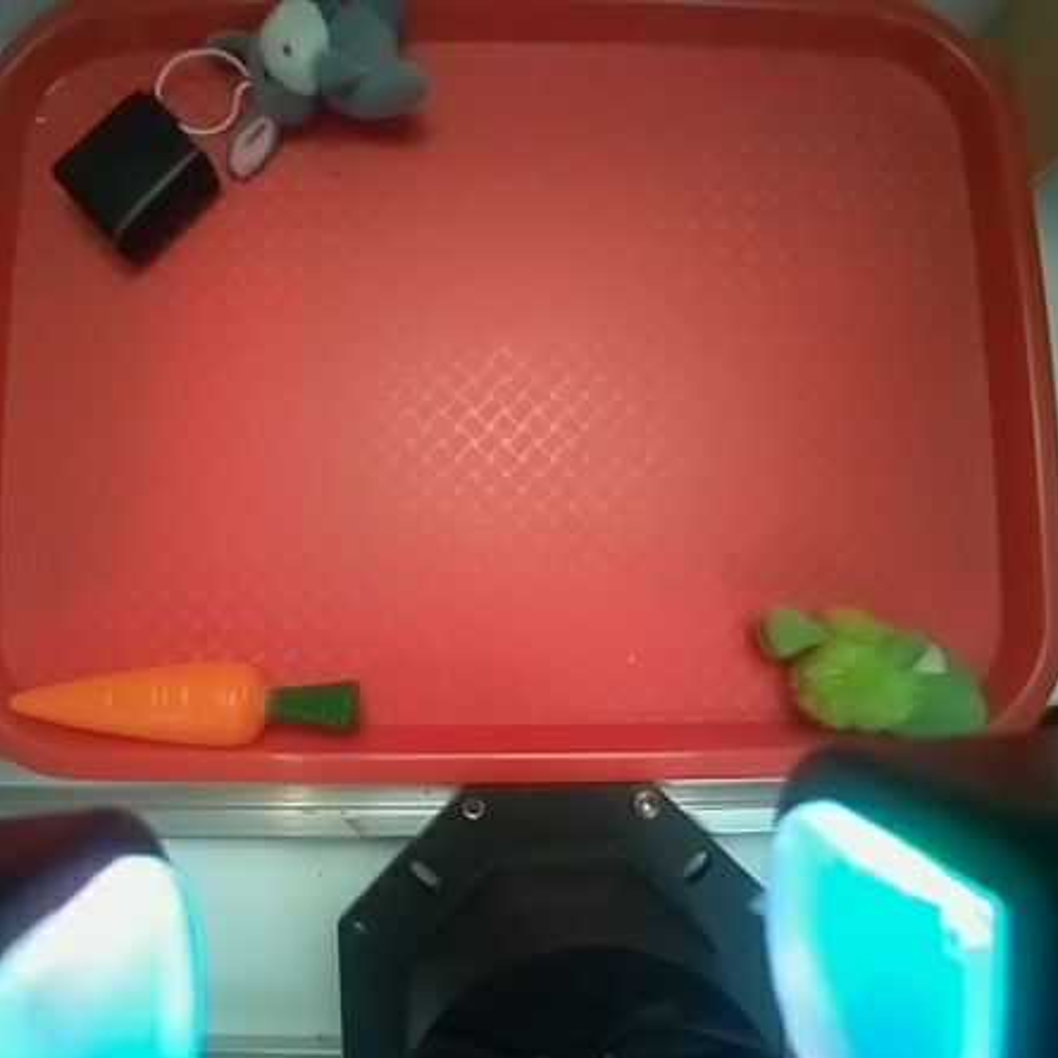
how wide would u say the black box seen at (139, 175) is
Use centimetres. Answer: 4.7cm
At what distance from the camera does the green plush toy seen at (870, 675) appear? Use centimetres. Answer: 25.3cm
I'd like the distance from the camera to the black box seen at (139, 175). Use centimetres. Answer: 27.0cm
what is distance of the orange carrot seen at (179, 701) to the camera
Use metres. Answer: 0.262m
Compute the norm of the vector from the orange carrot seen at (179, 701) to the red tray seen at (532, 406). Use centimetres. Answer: 16.2cm
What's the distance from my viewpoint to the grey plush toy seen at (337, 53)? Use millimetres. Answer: 261mm
